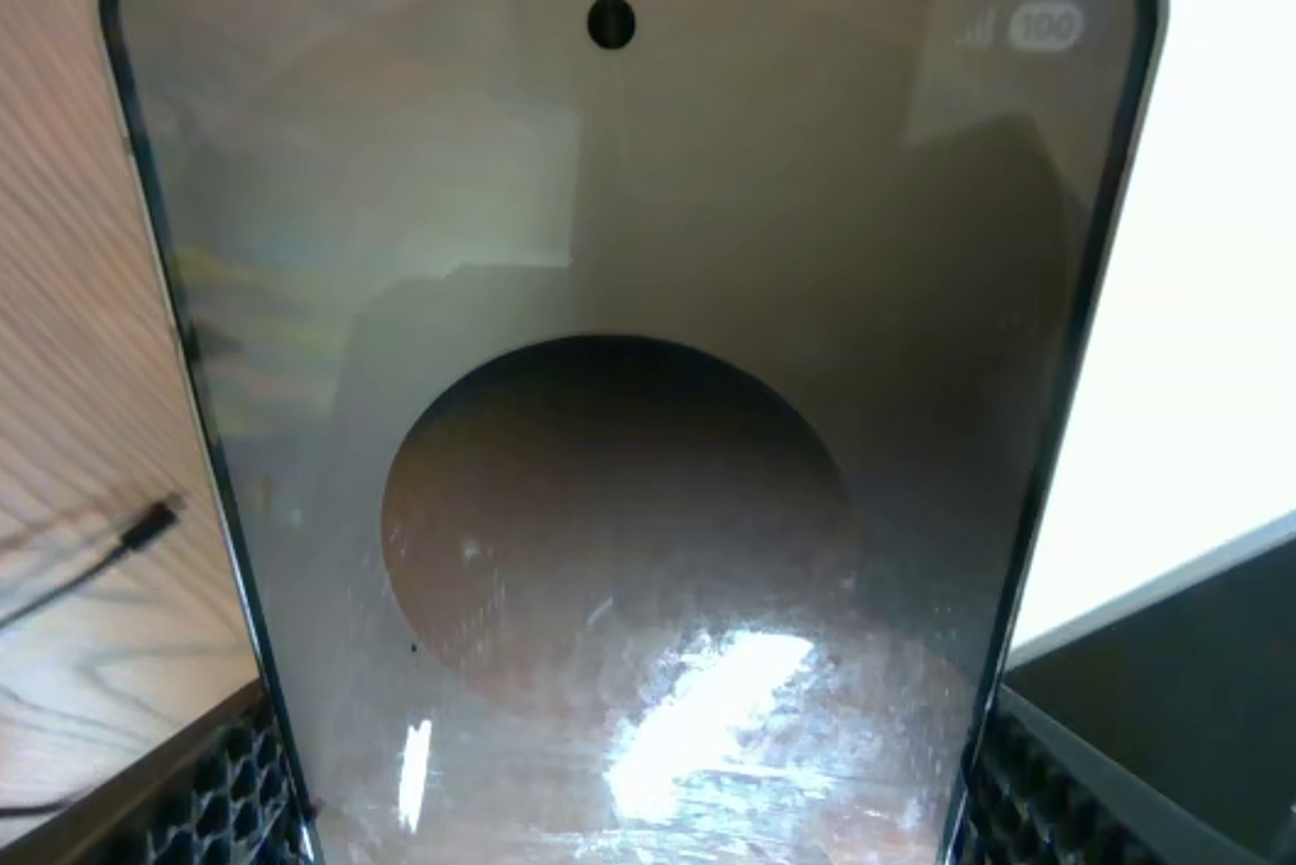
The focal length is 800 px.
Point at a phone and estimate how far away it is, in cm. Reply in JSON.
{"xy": [633, 285], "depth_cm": 7.1}
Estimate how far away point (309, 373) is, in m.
0.08
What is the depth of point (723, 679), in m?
0.09
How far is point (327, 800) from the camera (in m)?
0.10
